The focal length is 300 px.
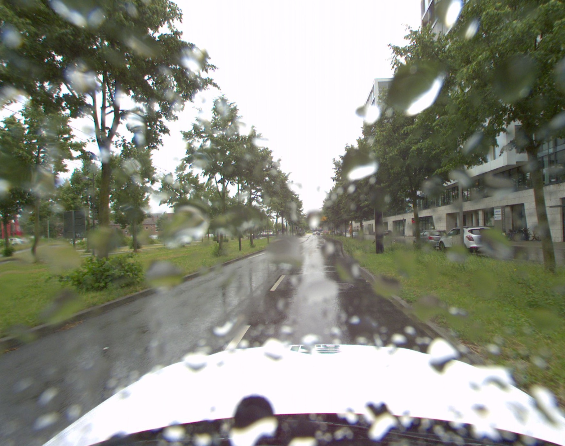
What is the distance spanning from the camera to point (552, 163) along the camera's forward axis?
73.2ft

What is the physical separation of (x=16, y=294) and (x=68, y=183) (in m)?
37.2

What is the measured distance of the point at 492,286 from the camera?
598 cm

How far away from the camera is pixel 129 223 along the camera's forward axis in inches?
1987

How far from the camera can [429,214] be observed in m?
47.4

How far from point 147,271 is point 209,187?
1673 inches

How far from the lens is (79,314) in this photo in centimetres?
569

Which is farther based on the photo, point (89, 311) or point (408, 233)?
point (408, 233)

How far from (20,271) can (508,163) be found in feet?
109

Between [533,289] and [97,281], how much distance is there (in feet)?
32.0

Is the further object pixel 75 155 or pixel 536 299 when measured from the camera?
pixel 75 155

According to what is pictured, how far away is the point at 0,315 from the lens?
5600 mm

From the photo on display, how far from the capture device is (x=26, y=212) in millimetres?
32487

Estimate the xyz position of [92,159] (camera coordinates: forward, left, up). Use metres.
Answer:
(9.30, 5.41, 1.79)

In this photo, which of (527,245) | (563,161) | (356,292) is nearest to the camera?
(356,292)

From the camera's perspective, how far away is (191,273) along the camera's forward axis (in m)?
10.7

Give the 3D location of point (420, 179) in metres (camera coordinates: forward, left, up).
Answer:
(15.86, -7.60, 2.33)

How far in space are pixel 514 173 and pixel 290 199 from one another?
99.8 ft

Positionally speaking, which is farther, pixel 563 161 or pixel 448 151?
pixel 563 161

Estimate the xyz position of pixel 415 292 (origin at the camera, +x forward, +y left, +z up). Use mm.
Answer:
(6456, -3016, -1553)

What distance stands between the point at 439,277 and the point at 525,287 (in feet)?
8.05

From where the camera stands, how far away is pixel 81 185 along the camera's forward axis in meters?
39.9

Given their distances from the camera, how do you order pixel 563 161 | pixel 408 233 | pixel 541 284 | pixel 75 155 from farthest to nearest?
pixel 408 233, pixel 563 161, pixel 75 155, pixel 541 284
